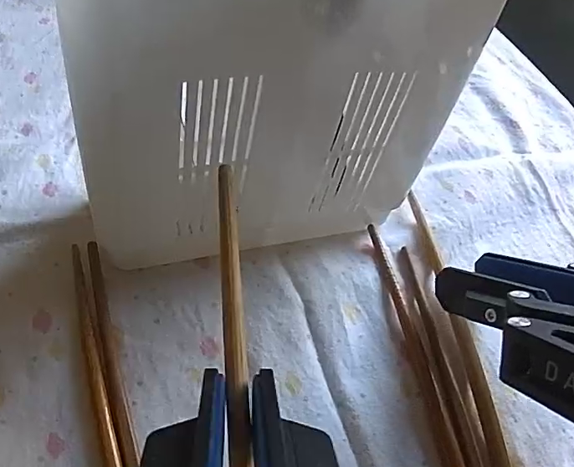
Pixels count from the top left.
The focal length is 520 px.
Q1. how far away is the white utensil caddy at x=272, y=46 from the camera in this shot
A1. about 13 centimetres

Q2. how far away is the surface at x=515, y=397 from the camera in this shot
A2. about 20 centimetres

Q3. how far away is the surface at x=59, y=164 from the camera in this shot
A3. about 23 centimetres

